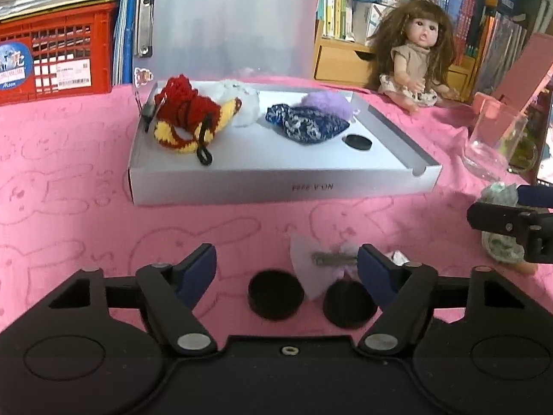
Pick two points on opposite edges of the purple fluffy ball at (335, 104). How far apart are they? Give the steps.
True size ≈ 6.5 cm
Edge pixels: (307, 94), (354, 111)
Size in pixels = sqrt((354 - 307)^2 + (111 - 94)^2) = 50 px
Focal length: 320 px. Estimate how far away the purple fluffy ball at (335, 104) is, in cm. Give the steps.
Depth = focal length * true size / size in pixels = 320 * 6.5 / 50 = 41.6 cm
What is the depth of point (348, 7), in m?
0.629
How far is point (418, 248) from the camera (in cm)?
25.0
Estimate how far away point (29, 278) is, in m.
0.152
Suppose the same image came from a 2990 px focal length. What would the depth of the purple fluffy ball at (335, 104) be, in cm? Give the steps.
Depth = focal length * true size / size in pixels = 2990 * 6.5 / 50 = 388.7 cm
